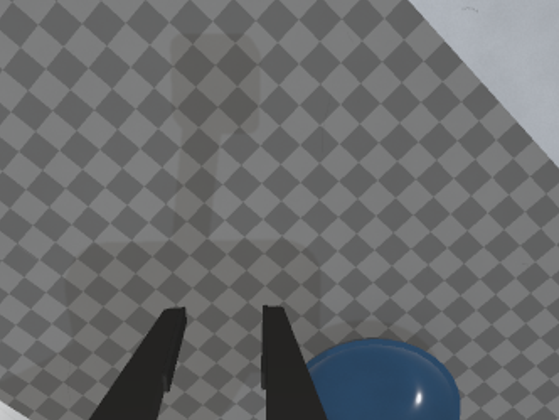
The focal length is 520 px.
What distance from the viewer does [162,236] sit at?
23.0 centimetres

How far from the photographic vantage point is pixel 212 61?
20.3 centimetres

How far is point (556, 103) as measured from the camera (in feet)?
0.70

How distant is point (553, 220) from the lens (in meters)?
0.23

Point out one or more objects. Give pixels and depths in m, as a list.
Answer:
- bowl (386,407): 0.263 m

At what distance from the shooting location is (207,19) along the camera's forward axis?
197 mm

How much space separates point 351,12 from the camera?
19.6cm

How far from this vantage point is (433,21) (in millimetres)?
200

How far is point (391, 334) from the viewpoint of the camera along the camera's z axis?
0.25 m

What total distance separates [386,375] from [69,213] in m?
0.16

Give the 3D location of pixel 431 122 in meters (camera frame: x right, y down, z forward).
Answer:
(0.063, -0.036, 0.213)

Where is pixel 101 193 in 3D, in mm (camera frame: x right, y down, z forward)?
(-75, -7, 222)
